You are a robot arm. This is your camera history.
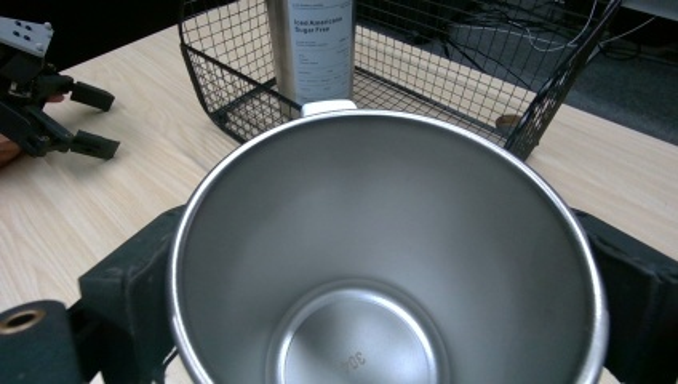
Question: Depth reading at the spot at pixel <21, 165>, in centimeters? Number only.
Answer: 37.7

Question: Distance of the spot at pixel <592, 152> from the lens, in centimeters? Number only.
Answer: 38.3

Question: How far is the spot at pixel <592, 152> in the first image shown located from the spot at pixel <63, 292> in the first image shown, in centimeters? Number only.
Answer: 53.3

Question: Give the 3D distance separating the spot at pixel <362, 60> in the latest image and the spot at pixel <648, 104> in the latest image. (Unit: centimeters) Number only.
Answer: 152.1

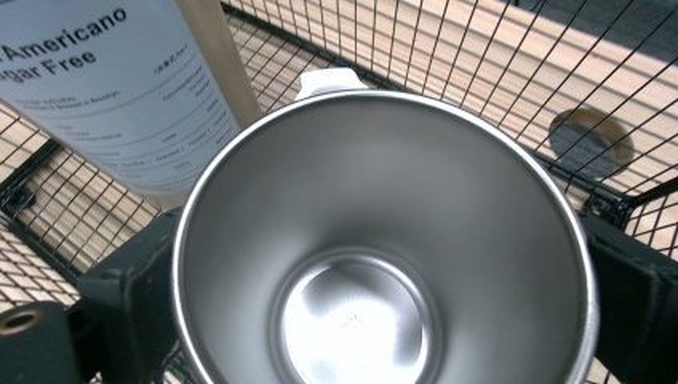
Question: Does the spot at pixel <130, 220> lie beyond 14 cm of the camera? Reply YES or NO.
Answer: YES

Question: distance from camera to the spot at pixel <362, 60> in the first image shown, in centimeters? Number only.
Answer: 51.2

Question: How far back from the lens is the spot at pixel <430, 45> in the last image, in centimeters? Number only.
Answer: 24.7

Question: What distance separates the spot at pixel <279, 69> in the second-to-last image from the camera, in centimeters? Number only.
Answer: 36.2

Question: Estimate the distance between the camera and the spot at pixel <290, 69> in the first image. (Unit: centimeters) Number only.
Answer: 34.8

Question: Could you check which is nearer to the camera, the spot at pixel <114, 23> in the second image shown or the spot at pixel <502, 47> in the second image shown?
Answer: spot at pixel <114, 23> in the second image shown

